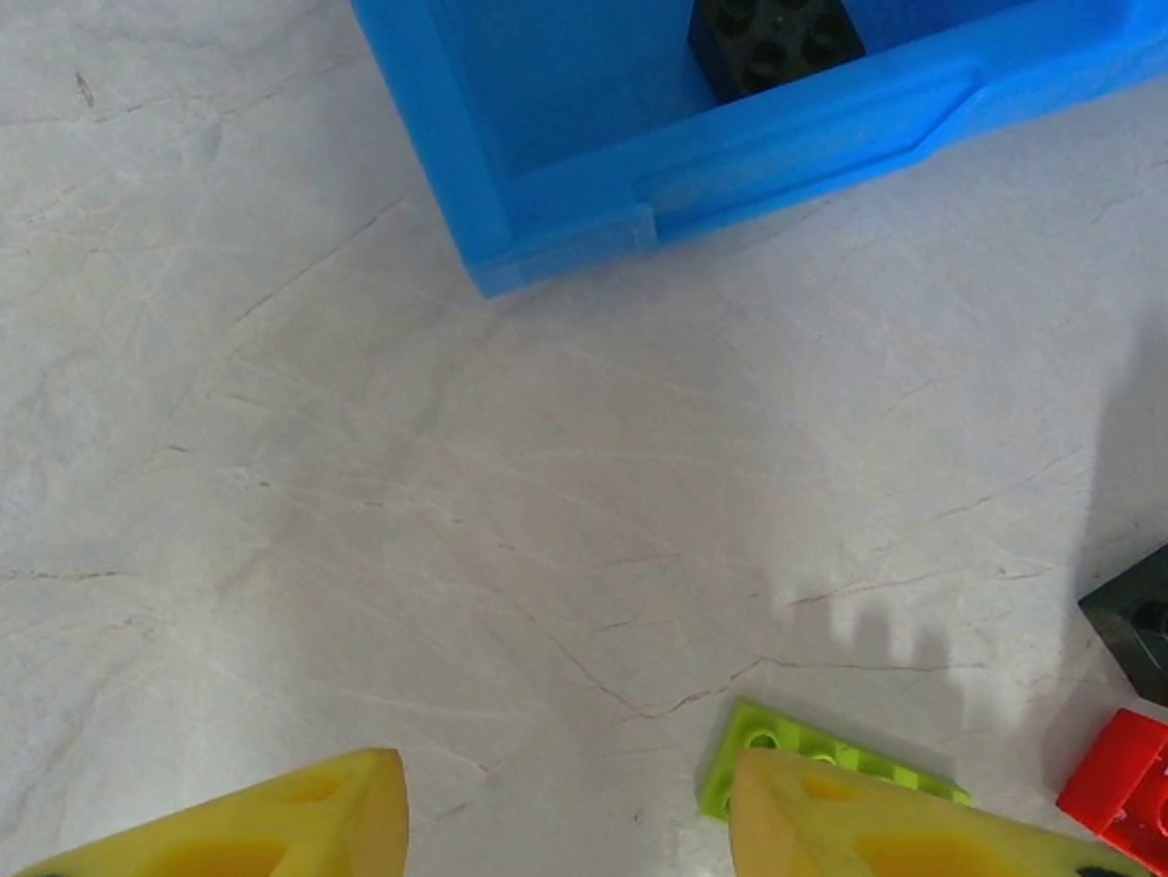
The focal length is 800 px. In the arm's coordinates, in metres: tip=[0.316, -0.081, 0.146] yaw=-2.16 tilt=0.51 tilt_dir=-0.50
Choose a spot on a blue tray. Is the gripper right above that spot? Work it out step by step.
Blue tray: at (552, 90)
Going straight down, the gripper lands at: (586, 642)
Error right in the image ~ -0.009 m
Error up in the image ~ 0.152 m
Image right, in the arm's axes = (cos(yaw), sin(yaw)) = (cos(-2.16), sin(-2.16)) = (-0.556, -0.831)
Image up, in the arm's axes = (-sin(yaw), cos(yaw)) = (0.831, -0.556)
Move = error right * image right + error up * image up = -0.009 * (-0.556, -0.831) + 0.152 * (0.831, -0.556) = (0.131, -0.077) m
New position = tip + move = (0.316, -0.081) + (0.131, -0.077) = (0.447, -0.158) m
Length of the move = sqrt(0.131**2 + (-0.077)**2) = 0.152 m
Lined up (within 0.02 m)? 0.152 >= 0.02, so no
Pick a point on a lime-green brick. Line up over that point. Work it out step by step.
Lime-green brick: at (755, 727)
Going straight down, the gripper lands at: (586, 642)
Error right in the image ~ 0.044 m
Error up in the image ~ -0.021 m
Image right, in the arm's axes = (cos(yaw), sin(yaw)) = (cos(-2.16), sin(-2.16)) = (-0.556, -0.831)
Image up, in the arm's axes = (-sin(yaw), cos(yaw)) = (0.831, -0.556)
Move = error right * image right + error up * image up = 0.044 * (-0.556, -0.831) + (-0.021) * (0.831, -0.556) = (-0.042, -0.025) m
New position = tip + move = (0.316, -0.081) + (-0.042, -0.025) = (0.274, -0.106) m
Length of the move = sqrt((-0.042)**2 + (-0.025)**2) = 0.049 m
Lined up to begin with (within 0.02 m)? 0.049 >= 0.02, so no
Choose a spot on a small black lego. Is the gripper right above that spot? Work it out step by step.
Small black lego: at (1156, 615)
Going straight down, the gripper lands at: (586, 642)
Error right in the image ~ 0.139 m
Error up in the image ~ 0.010 m
Image right, in the arm's axes = (cos(yaw), sin(yaw)) = (cos(-2.16), sin(-2.16)) = (-0.556, -0.831)
Image up, in the arm's axes = (-sin(yaw), cos(yaw)) = (0.831, -0.556)
Move = error right * image right + error up * image up = 0.139 * (-0.556, -0.831) + 0.010 * (0.831, -0.556) = (-0.069, -0.121) m
New position = tip + move = (0.316, -0.081) + (-0.069, -0.121) = (0.247, -0.202) m
Length of the move = sqrt((-0.069)**2 + (-0.121)**2) = 0.139 m
Lined up (within 0.02 m)? 0.139 >= 0.02, so no
